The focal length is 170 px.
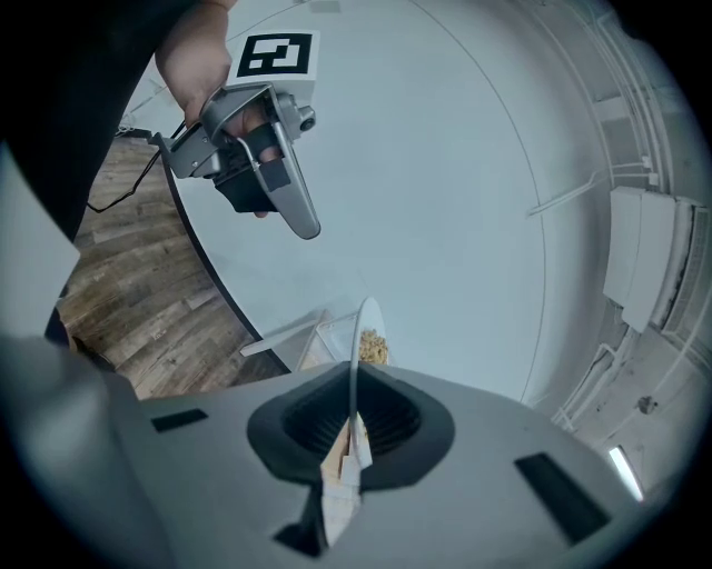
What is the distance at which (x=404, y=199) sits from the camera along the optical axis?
740mm

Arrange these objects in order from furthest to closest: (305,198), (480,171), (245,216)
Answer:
(245,216) > (480,171) > (305,198)

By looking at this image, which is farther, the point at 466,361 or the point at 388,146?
the point at 466,361

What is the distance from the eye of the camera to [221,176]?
128 millimetres

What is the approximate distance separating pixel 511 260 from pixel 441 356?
78.8 cm

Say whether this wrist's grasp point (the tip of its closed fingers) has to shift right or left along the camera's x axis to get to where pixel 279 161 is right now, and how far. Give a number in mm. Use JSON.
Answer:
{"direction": "left", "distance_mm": 55}

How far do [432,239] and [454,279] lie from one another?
270mm

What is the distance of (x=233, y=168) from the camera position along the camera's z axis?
124 mm

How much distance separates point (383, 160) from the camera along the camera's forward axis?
26.78 inches

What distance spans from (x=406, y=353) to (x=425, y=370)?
258mm

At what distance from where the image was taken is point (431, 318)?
3.167 feet

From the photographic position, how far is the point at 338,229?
81.6 centimetres

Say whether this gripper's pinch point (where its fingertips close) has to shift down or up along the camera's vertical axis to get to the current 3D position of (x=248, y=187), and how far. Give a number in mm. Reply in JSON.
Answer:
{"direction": "up", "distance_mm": 151}

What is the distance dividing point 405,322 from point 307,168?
39.70 inches

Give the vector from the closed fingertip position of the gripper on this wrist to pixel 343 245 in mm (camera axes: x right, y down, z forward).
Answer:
(-57, -242, 737)

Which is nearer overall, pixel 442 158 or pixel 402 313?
pixel 442 158

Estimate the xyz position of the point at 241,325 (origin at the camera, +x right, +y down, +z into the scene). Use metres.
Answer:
(-0.847, 0.322, 1.092)

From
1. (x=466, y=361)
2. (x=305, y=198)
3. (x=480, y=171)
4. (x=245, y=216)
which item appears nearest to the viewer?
(x=305, y=198)

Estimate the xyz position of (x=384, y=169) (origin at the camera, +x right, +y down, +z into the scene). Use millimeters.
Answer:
(134, -528, 696)

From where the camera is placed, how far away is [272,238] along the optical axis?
84.9 centimetres

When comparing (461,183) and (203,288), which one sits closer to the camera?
(461,183)

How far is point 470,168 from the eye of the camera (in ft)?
2.112

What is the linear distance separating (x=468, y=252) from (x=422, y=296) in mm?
353

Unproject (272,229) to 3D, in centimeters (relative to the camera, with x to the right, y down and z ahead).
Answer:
(-45.2, -28.4, 83.1)

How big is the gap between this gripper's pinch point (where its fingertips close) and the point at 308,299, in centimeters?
91.3

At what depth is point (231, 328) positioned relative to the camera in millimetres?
1005

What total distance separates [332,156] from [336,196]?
199 mm
